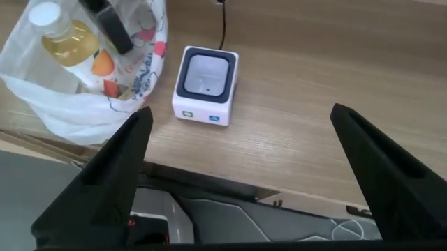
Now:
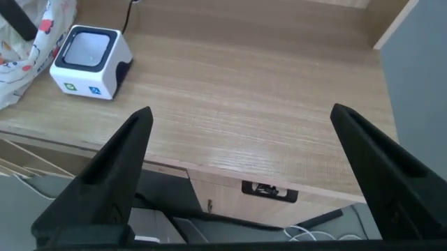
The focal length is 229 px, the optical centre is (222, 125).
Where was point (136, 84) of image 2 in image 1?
[247, 107]
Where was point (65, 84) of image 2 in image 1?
[183, 111]
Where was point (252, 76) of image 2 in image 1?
[363, 97]
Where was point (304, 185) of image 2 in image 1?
hidden
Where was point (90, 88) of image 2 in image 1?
[210, 116]
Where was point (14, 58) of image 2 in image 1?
[123, 80]
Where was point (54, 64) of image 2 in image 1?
[176, 93]
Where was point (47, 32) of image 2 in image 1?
[162, 56]
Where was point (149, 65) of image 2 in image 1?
[254, 84]
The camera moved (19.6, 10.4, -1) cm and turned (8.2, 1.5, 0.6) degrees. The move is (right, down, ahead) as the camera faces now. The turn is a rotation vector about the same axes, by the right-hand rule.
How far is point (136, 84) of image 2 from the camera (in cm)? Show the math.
Same point in image 1: (247, 107)
Lens distortion: small
Corrected for the turn = (247, 107) rotated by (-8.2, -1.5, -0.6) degrees = (241, 140)
Disparity in x = 241 - 136 = 105 px
Pixels from centre = 241 - 222 = 19 px
Depth = (focal length × move right - pixels from centre × move ahead) / disparity = (229 × 19.6 - 19 × (-1)) / 105 = (4488.4 - (-19)) / 105 = 4507.4 / 105 = 42.9 cm
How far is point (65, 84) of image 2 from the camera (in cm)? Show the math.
Same point in image 1: (183, 111)
Lens distortion: small
Corrected for the turn = (183, 111) rotated by (-8.2, -1.5, -0.6) degrees = (177, 144)
Disparity in x = 177 - 65 = 112 px
Pixels from centre = 177 - 222 = -45 px
Depth = (focal length × move right - pixels from centre × move ahead) / disparity = (229 × 19.6 - (-45) × (-1)) / 112 = (4488.4 - 45) / 112 = 4443.4 / 112 = 39.7 cm
